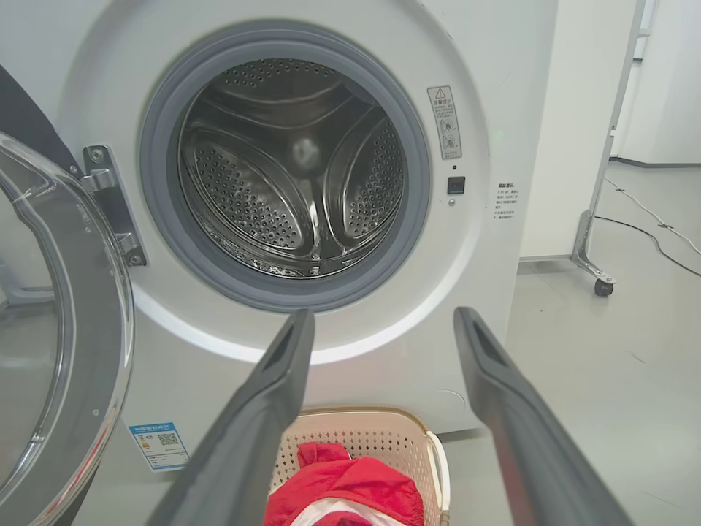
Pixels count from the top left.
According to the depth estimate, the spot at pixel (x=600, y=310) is 90.2cm from the camera.
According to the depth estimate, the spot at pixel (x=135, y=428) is 48.1cm from the camera.
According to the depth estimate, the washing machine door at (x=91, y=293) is 28.0cm from the camera.
